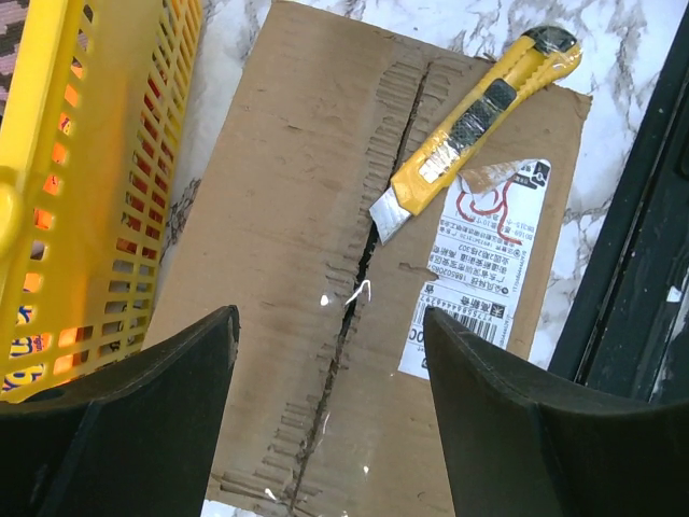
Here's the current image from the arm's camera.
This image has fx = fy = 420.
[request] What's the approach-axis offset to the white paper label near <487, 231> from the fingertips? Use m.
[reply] Around 0.072 m.
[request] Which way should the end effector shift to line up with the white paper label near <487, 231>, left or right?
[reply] Right.
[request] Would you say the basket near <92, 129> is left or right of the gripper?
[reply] Left.
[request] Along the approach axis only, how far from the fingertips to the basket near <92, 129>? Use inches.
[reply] Around 5.0 in.
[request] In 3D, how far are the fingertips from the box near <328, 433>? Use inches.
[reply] Around 3.2 in.
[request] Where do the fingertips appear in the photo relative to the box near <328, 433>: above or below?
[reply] Above.
